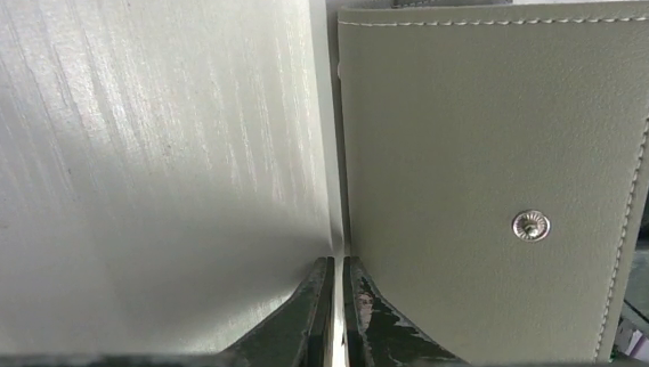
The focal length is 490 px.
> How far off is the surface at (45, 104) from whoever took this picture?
88 mm.
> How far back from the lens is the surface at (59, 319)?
100 mm.
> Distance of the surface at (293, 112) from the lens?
125 mm.
